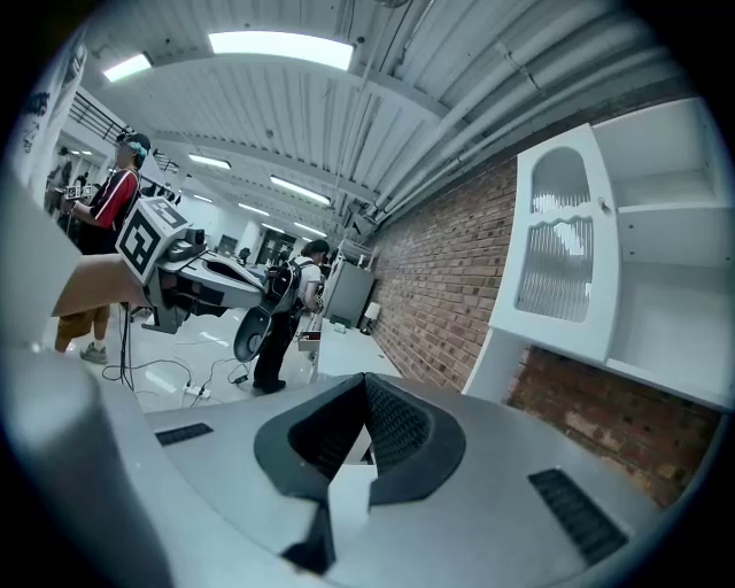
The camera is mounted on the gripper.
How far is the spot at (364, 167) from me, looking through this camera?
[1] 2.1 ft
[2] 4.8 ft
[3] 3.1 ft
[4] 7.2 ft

[4] 7.2 ft

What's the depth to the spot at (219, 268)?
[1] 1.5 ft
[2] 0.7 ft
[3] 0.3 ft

[2] 0.7 ft

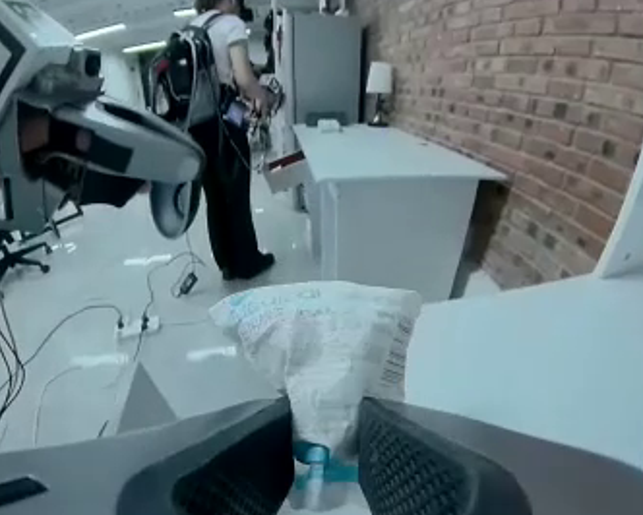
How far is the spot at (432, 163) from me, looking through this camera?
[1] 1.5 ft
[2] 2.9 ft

[2] 2.9 ft

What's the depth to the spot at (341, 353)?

0.4 ft

